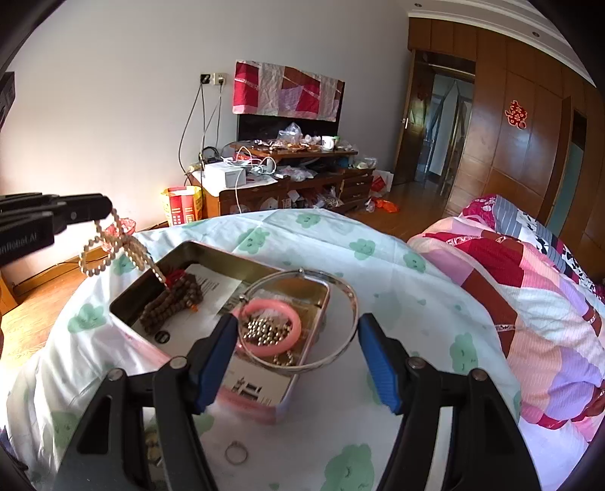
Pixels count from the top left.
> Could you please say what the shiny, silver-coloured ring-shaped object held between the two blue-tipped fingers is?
A bangle
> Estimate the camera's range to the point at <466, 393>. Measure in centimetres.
The z-distance from the camera to the point at <466, 393> is 5.6 centimetres.
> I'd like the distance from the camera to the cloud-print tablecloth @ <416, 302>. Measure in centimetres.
The range from the camera to the cloud-print tablecloth @ <416, 302> is 29.2 centimetres.
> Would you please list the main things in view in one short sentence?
In view are an open box of jewellery, a beaded string, a bangle, a green-and-white cloth, a cluttered wooden cabinet, a partly covered television and colourful bedding.
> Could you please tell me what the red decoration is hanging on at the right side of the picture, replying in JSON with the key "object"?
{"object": "wooden wall panel"}
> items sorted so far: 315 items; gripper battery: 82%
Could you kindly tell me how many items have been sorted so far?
So far, 315 items have been sorted.
